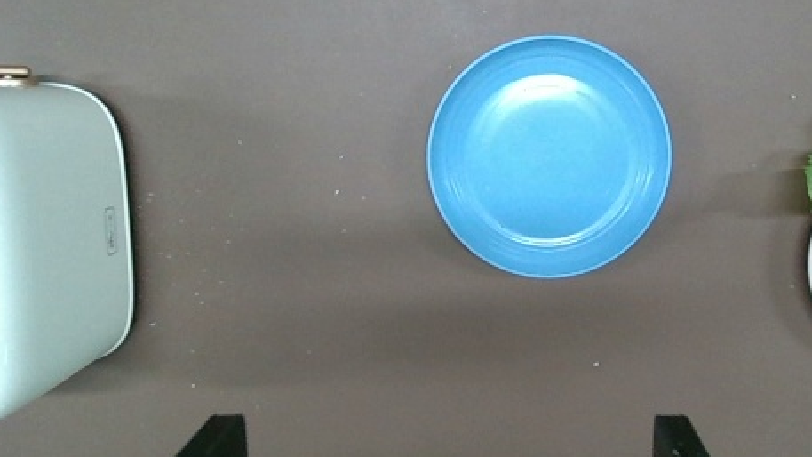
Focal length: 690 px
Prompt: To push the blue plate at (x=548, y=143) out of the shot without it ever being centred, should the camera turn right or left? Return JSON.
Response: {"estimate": "left"}

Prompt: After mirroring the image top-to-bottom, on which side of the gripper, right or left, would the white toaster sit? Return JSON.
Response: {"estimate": "left"}

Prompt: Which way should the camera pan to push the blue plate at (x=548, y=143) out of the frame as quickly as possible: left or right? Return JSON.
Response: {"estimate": "left"}

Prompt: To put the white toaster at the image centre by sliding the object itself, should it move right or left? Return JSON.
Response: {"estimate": "right"}

